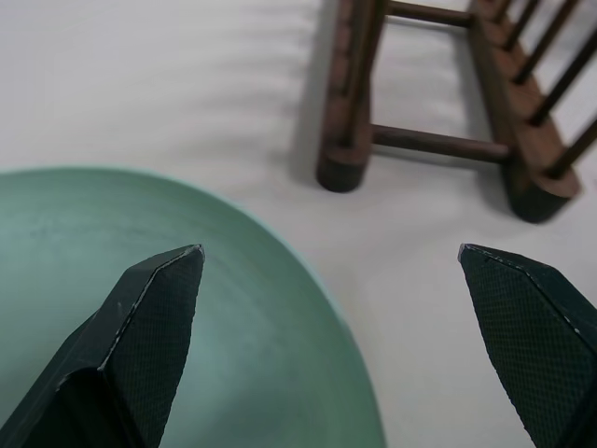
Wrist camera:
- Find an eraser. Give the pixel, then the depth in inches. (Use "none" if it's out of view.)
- none
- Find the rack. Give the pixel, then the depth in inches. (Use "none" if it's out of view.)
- (430, 146), 7.4 in
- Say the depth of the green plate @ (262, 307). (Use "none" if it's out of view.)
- 5.0 in
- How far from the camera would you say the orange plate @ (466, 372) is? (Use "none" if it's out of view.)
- none
